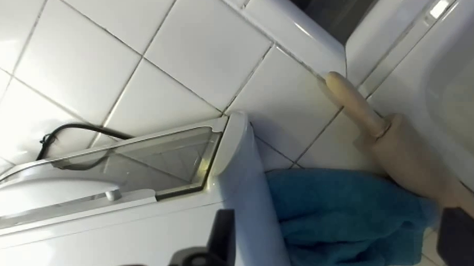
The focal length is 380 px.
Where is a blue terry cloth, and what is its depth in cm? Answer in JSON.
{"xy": [355, 221], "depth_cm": 50.1}
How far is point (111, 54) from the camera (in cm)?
44.2
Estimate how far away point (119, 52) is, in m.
0.441
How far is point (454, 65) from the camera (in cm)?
44.9
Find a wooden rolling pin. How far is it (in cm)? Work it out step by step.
Pixel: (410, 162)
Endpoints: (390, 177), (427, 144)
Size in the image = √((427 − 390)² + (177 − 144)²) = 50 px
Real size ≈ 5.5 cm
Depth = focal length × real size / size in the image = 380 × 5.5 / 50 = 41.8 cm
